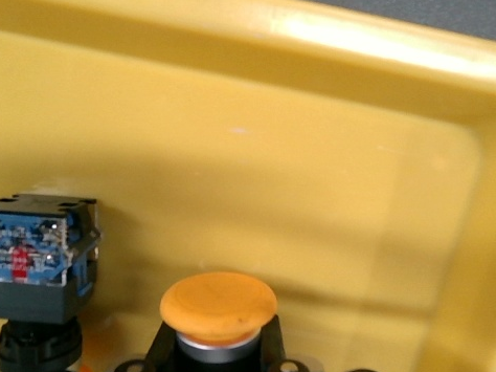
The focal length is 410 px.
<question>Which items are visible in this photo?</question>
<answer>A yellow bin, a round-capped component, and a component with a clear housing.</answer>
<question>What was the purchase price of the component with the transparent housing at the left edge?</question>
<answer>The photo cannot show that.</answer>
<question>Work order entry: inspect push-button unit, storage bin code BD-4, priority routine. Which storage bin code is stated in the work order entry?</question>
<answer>The stated storage bin code is BD-4.</answer>
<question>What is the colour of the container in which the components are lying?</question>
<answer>The container is yellow.</answer>
<question>Judging by the image, how wide do you think the round orange-yellow-capped push button at (219, 309) is, in centimetres? No need to be exact. Format: JSON</question>
<answer>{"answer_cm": 4}</answer>
